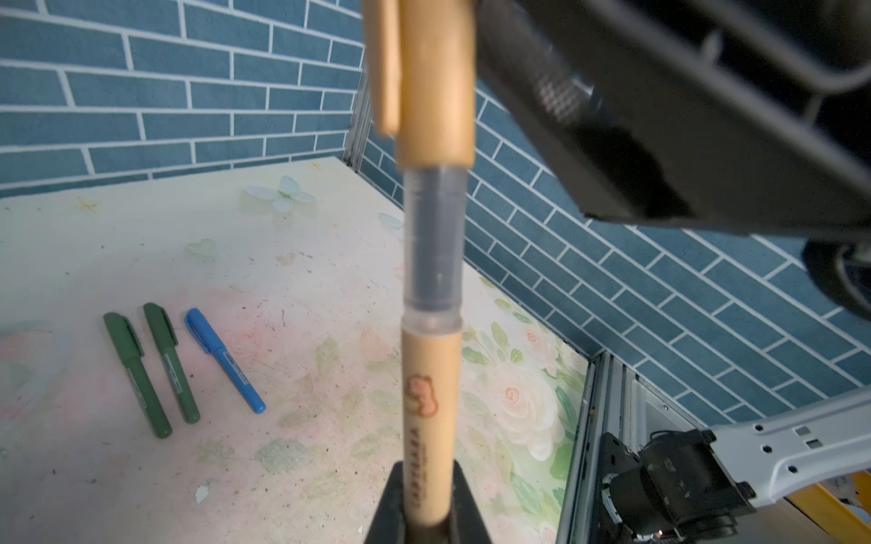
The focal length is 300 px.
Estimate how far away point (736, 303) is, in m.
0.505
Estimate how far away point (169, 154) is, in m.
0.457
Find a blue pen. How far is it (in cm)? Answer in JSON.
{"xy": [201, 329], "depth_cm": 33.1}
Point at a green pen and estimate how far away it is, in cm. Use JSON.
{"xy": [122, 333], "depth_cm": 29.9}
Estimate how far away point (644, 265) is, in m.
0.552
